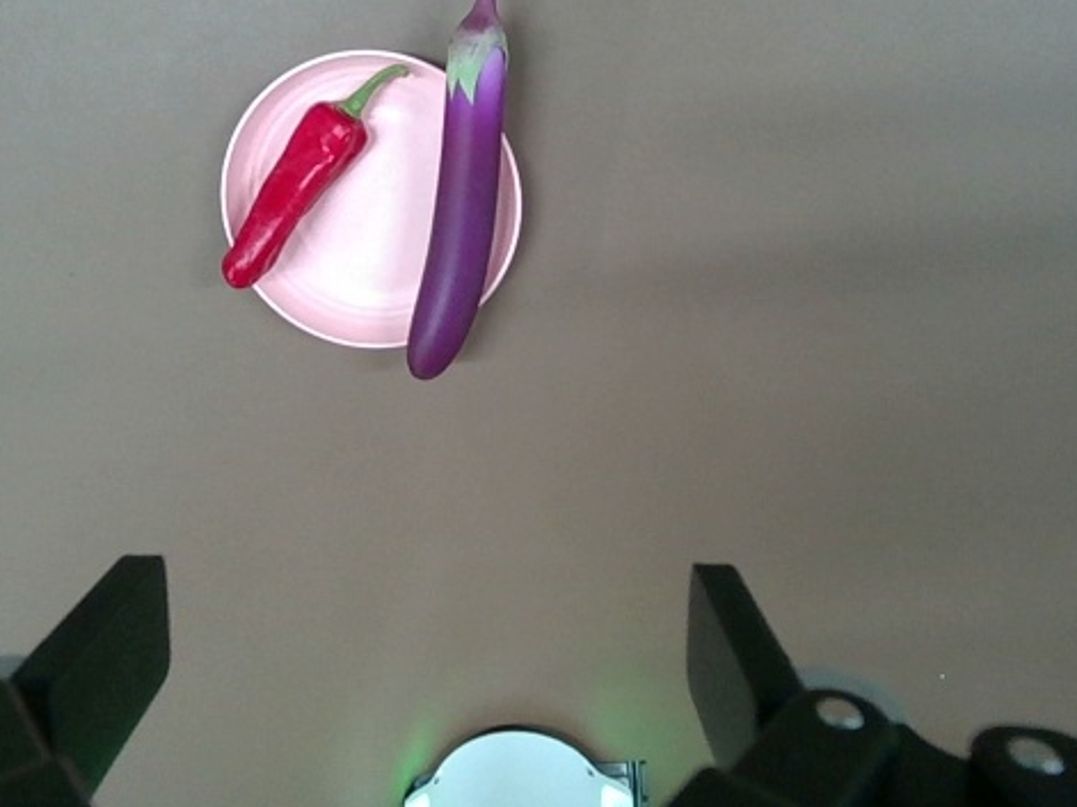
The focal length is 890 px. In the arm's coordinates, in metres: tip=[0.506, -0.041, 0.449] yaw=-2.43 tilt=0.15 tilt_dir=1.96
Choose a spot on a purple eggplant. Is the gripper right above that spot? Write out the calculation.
Purple eggplant: pixel (458, 213)
Going straight down, the gripper lands at: (499, 228)
Offset right in the picture ≈ -0.023 m
Offset up in the picture ≈ 0.018 m
Picture right, in the arm's axes = (cos(yaw), sin(yaw)) = (cos(-2.43), sin(-2.43)) = (-0.757, -0.653)
Picture up, in the arm's axes = (-sin(yaw), cos(yaw)) = (0.653, -0.757)
Move = offset right × picture right + offset up × picture up = -0.023 × (-0.757, -0.653) + 0.018 × (0.653, -0.757) = (0.029, 0.001) m
Goal = tip + move = (0.506, -0.041) + (0.029, 0.001) = (0.535, -0.040) m
Length of the move = √(0.029² + 0.001²) = 0.029 m
Lined up (within 0.02 m)? 0.029 ≥ 0.02, so no
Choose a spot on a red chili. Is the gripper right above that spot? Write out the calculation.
Red chili: pixel (298, 186)
Going straight down, the gripper lands at: (499, 228)
Offset right in the picture ≈ -0.127 m
Offset up in the picture ≈ 0.033 m
Picture right, in the arm's axes = (cos(yaw), sin(yaw)) = (cos(-2.43), sin(-2.43)) = (-0.757, -0.653)
Picture up, in the arm's axes = (-sin(yaw), cos(yaw)) = (0.653, -0.757)
Move = offset right × picture right + offset up × picture up = -0.127 × (-0.757, -0.653) + 0.033 × (0.653, -0.757) = (0.118, 0.058) m
Goal = tip + move = (0.506, -0.041) + (0.118, 0.058) = (0.624, 0.017) m
Length of the move = √(0.118² + 0.058²) = 0.131 m
Lined up (within 0.02 m)? 0.131 ≥ 0.02, so no
